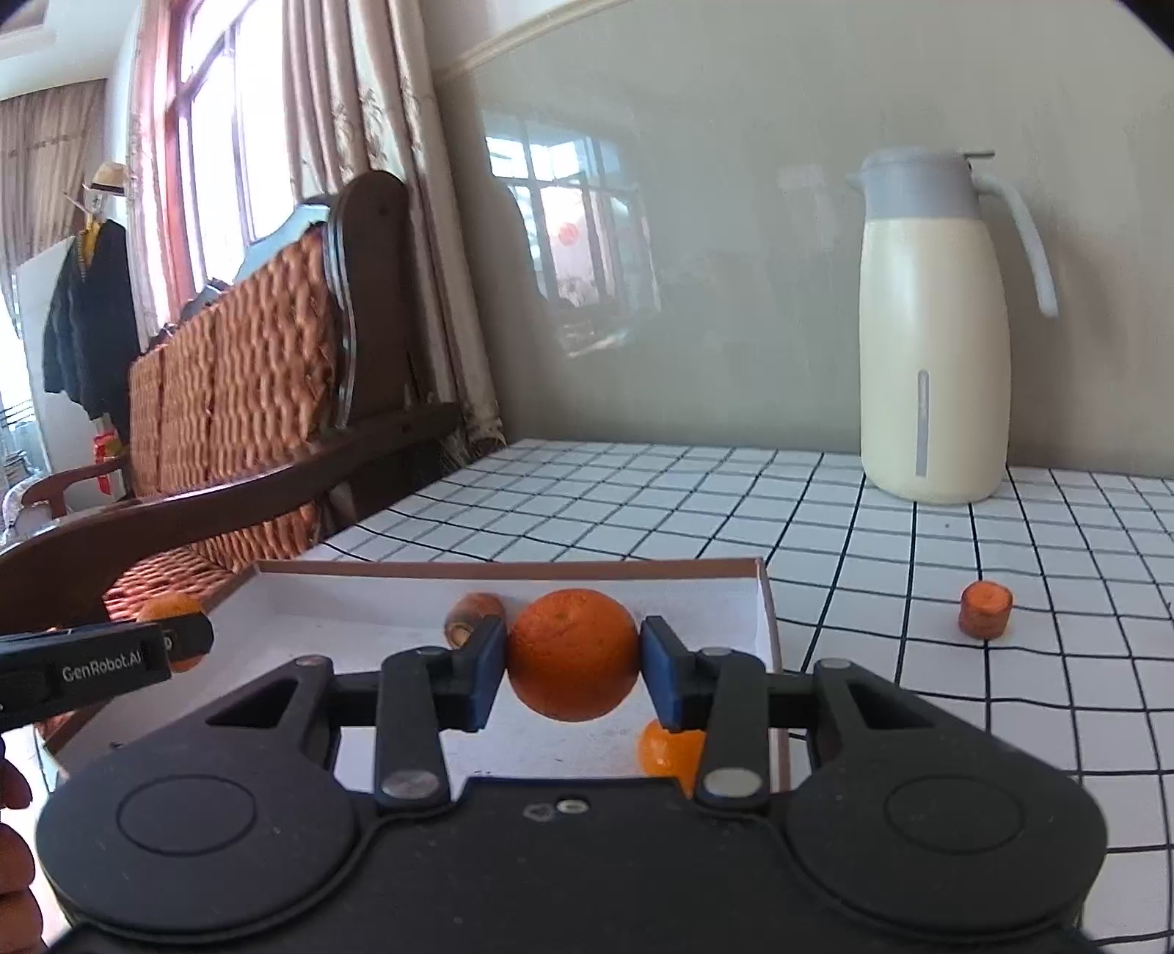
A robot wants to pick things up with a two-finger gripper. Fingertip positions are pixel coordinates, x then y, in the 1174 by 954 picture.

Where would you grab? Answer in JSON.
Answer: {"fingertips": [[943, 605], [1022, 642]]}

